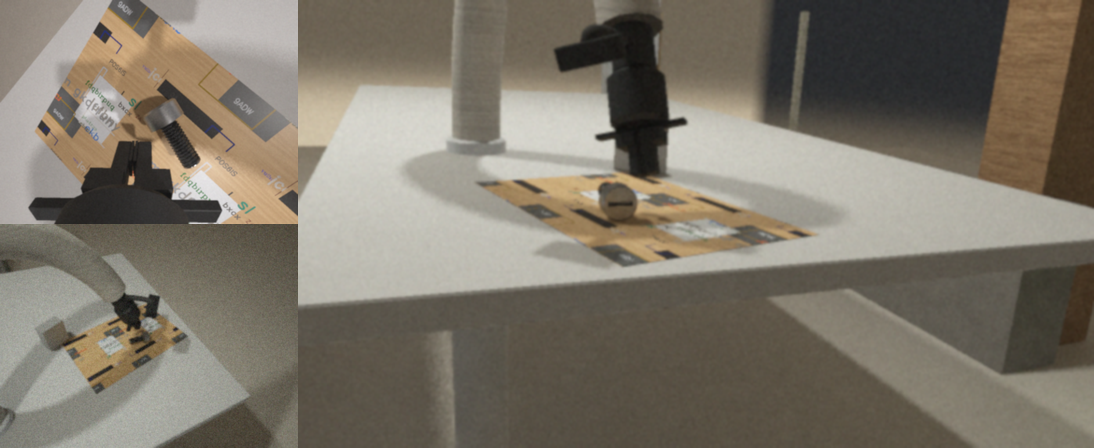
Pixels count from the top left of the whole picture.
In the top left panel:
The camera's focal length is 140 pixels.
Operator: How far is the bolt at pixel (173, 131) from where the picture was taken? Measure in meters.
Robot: Roughly 0.13 m from the viewpoint.
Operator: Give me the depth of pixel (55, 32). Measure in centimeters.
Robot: Maybe 94 cm.
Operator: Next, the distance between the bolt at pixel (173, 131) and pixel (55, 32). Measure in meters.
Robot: Straight line: 1.20 m.
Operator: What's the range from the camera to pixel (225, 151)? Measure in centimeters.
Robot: Approximately 14 cm.
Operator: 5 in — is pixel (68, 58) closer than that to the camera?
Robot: no
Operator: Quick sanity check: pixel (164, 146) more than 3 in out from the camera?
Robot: yes
